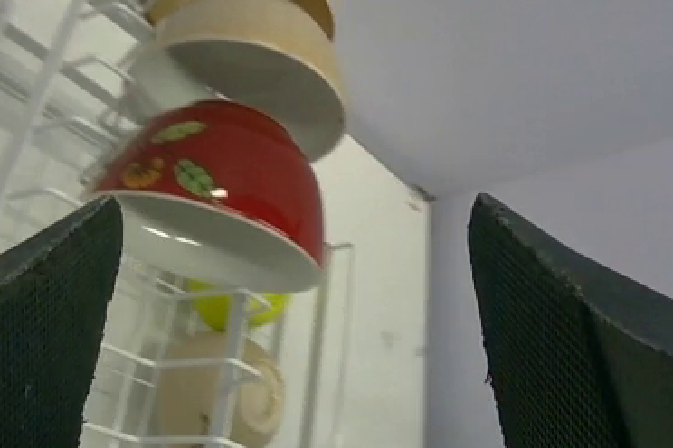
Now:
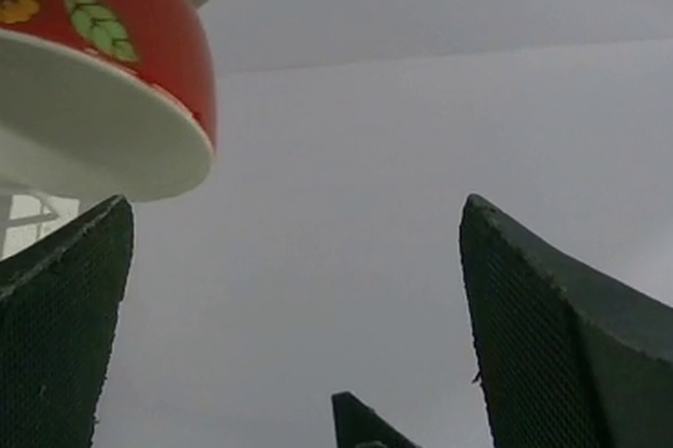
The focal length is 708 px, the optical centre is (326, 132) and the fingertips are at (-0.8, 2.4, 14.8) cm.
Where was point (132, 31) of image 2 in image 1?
[217, 178]
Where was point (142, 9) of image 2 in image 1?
[231, 162]
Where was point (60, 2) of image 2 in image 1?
[172, 169]
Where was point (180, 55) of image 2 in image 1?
[258, 185]
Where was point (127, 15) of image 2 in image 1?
[215, 168]
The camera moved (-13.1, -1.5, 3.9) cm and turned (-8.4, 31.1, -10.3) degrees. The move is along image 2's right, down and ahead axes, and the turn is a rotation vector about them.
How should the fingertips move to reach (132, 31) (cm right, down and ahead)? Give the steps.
In image 1: (217, 178)
Lens distortion: small
Without the rotation = (217, 178) rotated by (8.4, -31.1, 10.3) degrees = (-263, 1)
Shift in x = -263 − 132 = -395 px
Pixels from centre = -263 − 326 = -589 px
Depth = (focal length × move right − pixels from centre × move ahead) ÷ shift = (708 × (-13.1) − (-589) × 3.9) ÷ (-395) = (-9274.8 − (-2297.1)) ÷ (-395) = -6977.7 ÷ (-395) = 17.7 cm
Right of the camera = (x − centre x) × depth ÷ focal length = (132 − 326) × 17.7 ÷ 708 = -4.8 cm
Down from the camera = (y − centre y) × depth ÷ focal length = (31 − 132) × 17.7 ÷ 708 = -2.5 cm
Offset = (right, down, depth) − fingertips = (-4.8, -2.5, 17.7) − (-0.8, 2.4, 14.8) = (-4.0, -4.9, 2.9) cm
Between the fingers? no
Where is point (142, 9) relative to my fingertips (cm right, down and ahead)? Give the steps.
In image 1: (231, 162)
Lens distortion: small
Without the rotation = (231, 162) rotated by (8.4, -31.1, 10.3) degrees = (-237, -15)
Shift in x = -237 − 142 = -379 px
Pixels from centre = -237 − 326 = -563 px
Depth = (focal length × move right − pixels from centre × move ahead) ÷ shift = (708 × (-13.1) − (-563) × 3.9) ÷ (-379) = (-9274.8 − (-2195.7)) ÷ (-379) = -7079.1 ÷ (-379) = 18.7 cm
Right of the camera = (x − centre x) × depth ÷ focal length = (142 − 326) × 18.7 ÷ 708 = -4.9 cm
Down from the camera = (y − centre y) × depth ÷ focal length = (9 − 132) × 18.7 ÷ 708 = -3.2 cm
Offset = (right, down, depth) − fingertips = (-4.9, -3.2, 18.7) − (-0.8, 2.4, 14.8) = (-4.1, -5.6, 3.9) cm
Between the fingers? no
